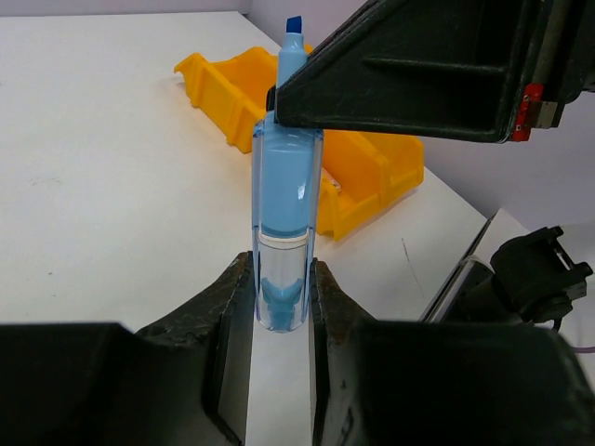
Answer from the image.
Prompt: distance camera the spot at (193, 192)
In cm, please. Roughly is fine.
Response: Roughly 44 cm.

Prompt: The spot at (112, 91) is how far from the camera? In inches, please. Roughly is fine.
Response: Estimated at 20 in.

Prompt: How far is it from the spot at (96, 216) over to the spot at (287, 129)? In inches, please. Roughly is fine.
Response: Approximately 13 in.

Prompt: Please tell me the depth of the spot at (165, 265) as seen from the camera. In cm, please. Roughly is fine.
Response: It's roughly 37 cm from the lens.

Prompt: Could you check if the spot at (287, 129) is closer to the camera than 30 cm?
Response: Yep.

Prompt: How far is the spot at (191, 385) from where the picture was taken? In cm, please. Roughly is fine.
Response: It's about 6 cm away.

